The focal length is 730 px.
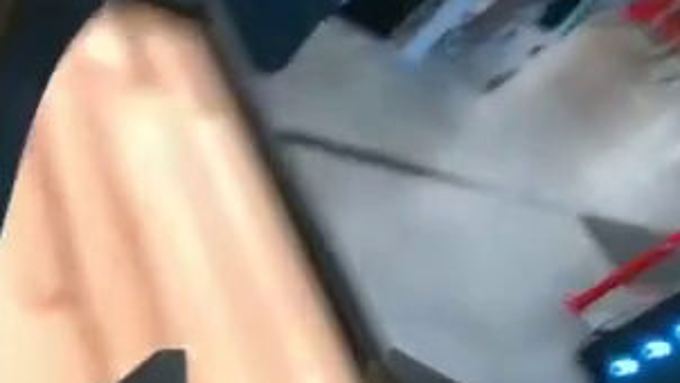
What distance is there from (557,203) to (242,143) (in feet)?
10.464

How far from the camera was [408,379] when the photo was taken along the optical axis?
9.2cm

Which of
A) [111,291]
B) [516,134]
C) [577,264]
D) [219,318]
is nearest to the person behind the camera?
[111,291]

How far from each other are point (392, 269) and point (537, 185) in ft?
5.030

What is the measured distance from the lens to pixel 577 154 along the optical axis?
428.4 centimetres

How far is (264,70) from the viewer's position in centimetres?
250.0

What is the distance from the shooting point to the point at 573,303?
2939 mm

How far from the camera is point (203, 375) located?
403mm

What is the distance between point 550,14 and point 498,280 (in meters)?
1.731

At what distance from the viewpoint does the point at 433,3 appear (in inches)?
134.00

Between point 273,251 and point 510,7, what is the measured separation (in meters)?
3.295

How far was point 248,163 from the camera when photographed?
58.1 cm

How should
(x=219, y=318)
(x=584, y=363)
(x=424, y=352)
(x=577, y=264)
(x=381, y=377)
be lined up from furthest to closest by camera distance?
1. (x=577, y=264)
2. (x=584, y=363)
3. (x=424, y=352)
4. (x=219, y=318)
5. (x=381, y=377)

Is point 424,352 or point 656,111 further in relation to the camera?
point 656,111

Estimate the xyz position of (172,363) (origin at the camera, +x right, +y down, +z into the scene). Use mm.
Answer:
(-22, 23, 92)

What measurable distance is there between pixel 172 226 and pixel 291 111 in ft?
6.602

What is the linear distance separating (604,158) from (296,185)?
4.283 metres

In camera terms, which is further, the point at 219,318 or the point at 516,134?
the point at 516,134

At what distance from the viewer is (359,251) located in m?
2.174

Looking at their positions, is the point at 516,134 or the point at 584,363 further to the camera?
the point at 516,134

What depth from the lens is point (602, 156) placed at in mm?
4568

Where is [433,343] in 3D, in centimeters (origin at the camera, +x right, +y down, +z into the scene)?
(25.8, 43.6, 212.0)

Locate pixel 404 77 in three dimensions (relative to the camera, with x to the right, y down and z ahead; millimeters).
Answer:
(264, -495, 3364)
